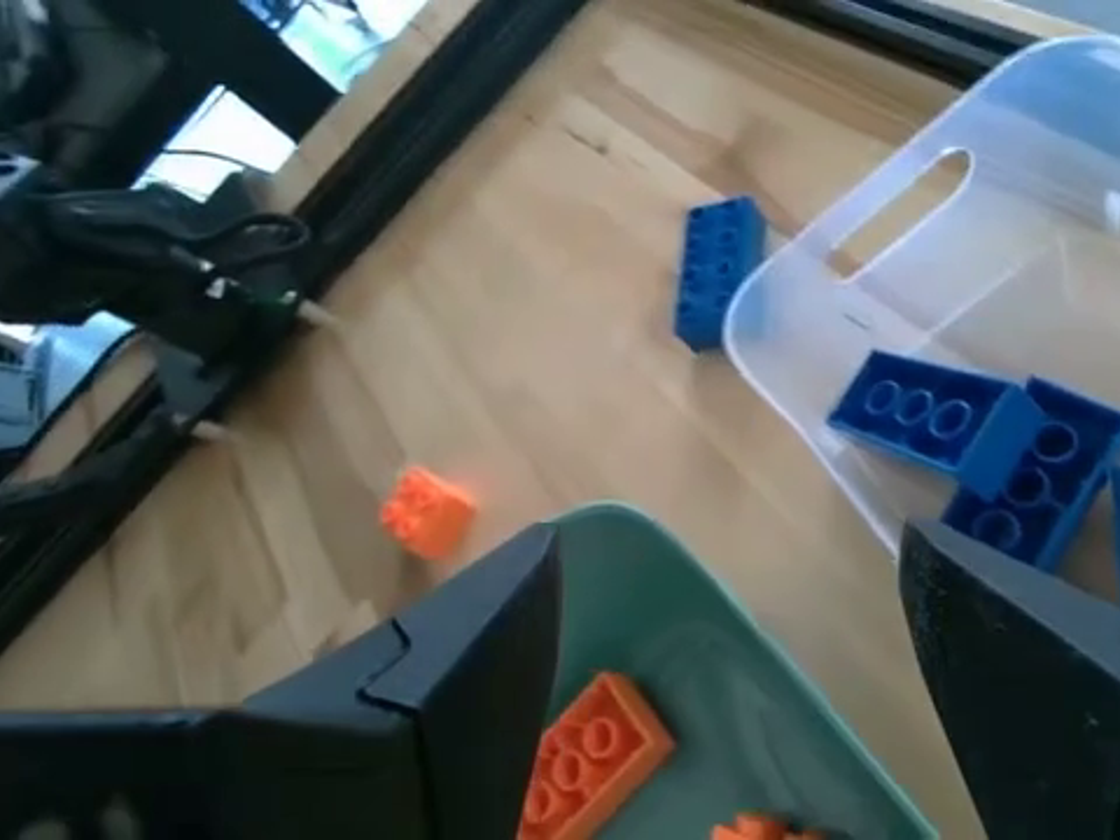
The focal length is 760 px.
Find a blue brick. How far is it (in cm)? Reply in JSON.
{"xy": [724, 225], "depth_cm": 33.8}
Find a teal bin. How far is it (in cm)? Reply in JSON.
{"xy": [771, 754], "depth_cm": 25.6}
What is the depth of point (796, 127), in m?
0.364
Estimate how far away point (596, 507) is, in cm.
23.1
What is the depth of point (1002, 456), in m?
0.225
